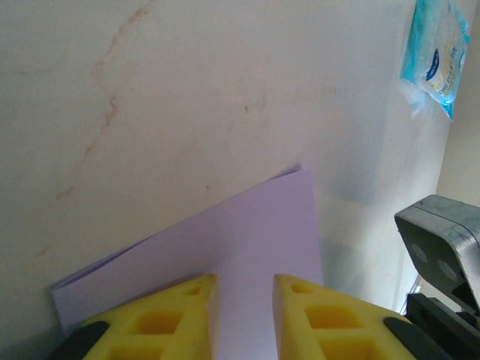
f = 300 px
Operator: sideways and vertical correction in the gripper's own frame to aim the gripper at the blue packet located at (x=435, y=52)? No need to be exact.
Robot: 15 centimeters right, 6 centimeters up
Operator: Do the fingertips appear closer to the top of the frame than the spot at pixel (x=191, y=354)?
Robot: yes
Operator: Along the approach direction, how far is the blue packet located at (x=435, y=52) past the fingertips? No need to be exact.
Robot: 18 centimeters
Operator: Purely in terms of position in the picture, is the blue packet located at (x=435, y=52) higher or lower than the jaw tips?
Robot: higher
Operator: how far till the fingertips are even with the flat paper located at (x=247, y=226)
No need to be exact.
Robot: 2 centimeters
